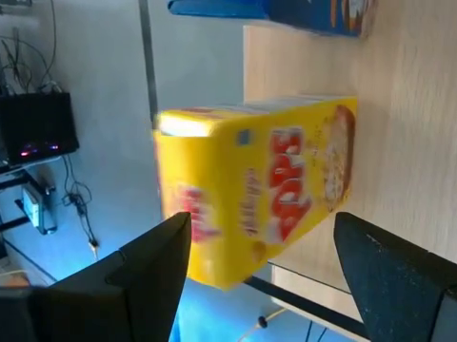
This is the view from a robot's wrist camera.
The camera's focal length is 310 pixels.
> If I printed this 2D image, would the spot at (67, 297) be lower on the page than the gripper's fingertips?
yes
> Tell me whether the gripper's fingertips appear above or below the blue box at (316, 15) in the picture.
below
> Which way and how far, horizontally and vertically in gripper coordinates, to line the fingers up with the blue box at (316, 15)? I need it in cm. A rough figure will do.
2 to the right, 7 up
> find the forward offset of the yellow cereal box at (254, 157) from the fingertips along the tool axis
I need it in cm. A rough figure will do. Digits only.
2
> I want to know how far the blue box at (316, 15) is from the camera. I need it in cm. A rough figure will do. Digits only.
12
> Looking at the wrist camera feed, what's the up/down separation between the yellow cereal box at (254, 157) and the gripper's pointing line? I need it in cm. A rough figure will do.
2 up
